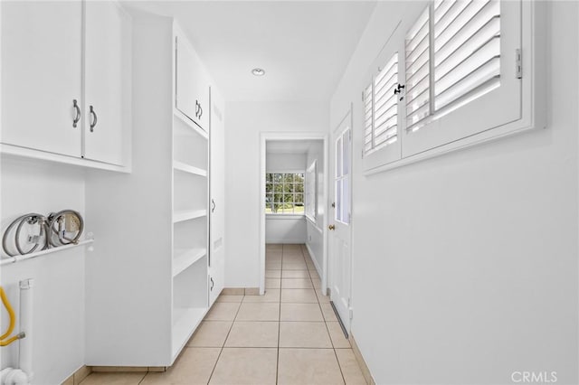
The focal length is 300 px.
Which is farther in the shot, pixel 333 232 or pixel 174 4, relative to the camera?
pixel 333 232

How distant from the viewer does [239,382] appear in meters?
1.95

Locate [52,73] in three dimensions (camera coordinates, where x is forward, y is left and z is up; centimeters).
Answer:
(135, 107, 54)

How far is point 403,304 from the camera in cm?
144

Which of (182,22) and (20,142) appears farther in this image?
(182,22)

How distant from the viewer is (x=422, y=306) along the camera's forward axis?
1.24 meters

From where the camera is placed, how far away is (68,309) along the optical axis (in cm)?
182

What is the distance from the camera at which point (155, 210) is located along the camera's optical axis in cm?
197

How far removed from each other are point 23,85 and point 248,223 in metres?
2.65

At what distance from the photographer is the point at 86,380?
1.94 metres

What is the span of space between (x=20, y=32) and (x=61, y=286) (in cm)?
136

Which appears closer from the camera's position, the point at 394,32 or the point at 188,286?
the point at 394,32

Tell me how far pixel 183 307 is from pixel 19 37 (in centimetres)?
229

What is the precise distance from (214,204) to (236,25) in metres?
1.71

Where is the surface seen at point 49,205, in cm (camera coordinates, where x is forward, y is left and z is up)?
(168, 135, -7)

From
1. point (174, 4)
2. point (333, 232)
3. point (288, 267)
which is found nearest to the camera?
point (174, 4)

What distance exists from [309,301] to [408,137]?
2.59 meters

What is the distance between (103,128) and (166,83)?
51 cm

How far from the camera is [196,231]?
2.85 m

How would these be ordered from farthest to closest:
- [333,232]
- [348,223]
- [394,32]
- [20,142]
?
[333,232]
[348,223]
[394,32]
[20,142]

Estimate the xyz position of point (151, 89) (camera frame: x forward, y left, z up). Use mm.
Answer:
(1984, 921, 691)

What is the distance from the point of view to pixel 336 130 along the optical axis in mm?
3320

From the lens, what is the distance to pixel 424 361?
1219mm
